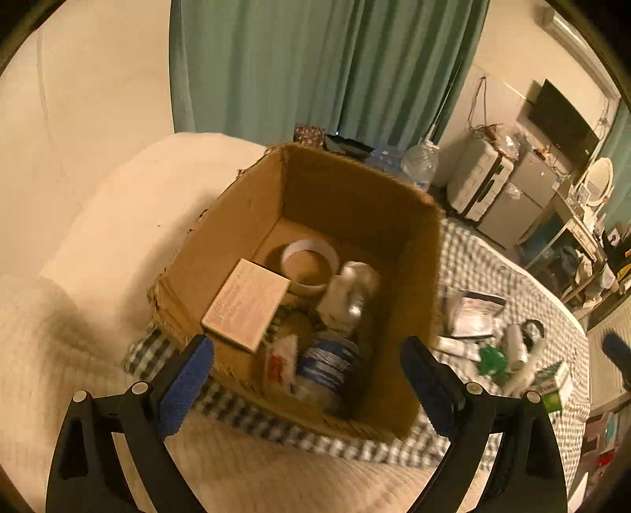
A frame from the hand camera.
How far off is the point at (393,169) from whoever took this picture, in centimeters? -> about 139.4 centimeters
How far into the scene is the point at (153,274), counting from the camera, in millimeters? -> about 316 millimeters
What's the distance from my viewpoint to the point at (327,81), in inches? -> about 53.5 inches
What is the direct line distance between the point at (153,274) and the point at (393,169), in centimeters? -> about 148.4 centimeters
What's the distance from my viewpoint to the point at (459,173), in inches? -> about 56.1 inches
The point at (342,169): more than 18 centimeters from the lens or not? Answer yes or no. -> yes
